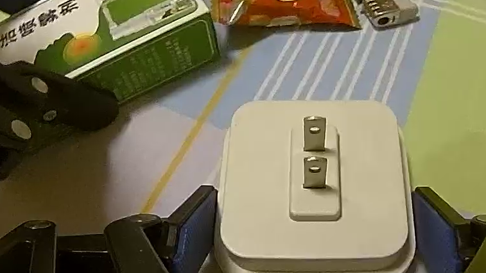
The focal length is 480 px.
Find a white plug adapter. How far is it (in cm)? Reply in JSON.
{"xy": [314, 200], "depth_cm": 12.4}
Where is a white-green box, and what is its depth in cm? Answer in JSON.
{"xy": [131, 27], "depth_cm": 18.3}
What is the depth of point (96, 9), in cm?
18.9
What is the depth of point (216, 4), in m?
0.21
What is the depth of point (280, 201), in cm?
12.5
